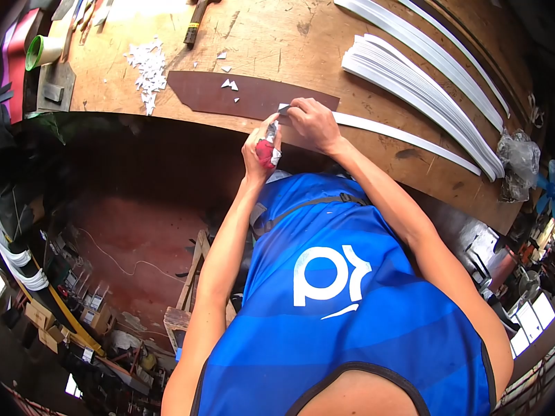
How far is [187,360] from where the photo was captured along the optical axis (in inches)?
8.33

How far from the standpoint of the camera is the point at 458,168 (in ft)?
1.779

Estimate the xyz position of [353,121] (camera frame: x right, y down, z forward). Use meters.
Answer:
(0.188, -0.216, 0.476)

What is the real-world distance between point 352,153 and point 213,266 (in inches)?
13.42

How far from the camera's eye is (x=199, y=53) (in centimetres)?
37.7

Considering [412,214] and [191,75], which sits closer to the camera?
[412,214]

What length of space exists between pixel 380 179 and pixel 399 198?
0.168ft

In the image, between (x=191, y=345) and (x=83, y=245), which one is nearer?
(x=191, y=345)

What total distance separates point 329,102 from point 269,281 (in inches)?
16.38

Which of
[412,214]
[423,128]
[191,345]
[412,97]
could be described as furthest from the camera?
[423,128]

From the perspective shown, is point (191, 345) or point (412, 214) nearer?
point (191, 345)

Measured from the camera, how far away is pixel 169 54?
0.367m

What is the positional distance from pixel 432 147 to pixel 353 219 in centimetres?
43.8

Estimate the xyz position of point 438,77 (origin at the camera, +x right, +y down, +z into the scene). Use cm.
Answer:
(46.3, -37.7, 39.5)

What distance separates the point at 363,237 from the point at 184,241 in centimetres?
155.2

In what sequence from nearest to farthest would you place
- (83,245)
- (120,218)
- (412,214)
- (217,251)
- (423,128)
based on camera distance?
(412,214)
(217,251)
(423,128)
(120,218)
(83,245)

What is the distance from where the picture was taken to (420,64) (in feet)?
1.258

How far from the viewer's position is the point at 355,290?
0.804 ft

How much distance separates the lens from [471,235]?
5.998ft

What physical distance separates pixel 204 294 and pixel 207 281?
0.025 meters

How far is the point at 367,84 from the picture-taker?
1.400 feet

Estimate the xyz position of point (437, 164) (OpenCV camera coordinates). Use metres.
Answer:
(0.513, -0.142, 0.535)

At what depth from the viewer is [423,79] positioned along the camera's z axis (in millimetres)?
397
